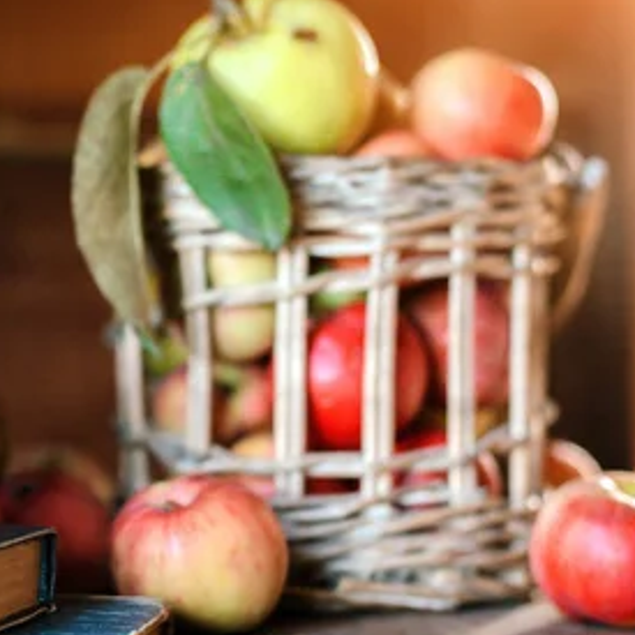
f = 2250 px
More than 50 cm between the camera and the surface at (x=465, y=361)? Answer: Yes
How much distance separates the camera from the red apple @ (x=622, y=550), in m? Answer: 0.774
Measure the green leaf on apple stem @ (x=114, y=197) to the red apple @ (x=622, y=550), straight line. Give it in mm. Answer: 219
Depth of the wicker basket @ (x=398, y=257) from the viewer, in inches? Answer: 32.0
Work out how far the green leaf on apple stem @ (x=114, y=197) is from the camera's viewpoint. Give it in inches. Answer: 32.3
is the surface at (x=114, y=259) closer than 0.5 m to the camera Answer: No
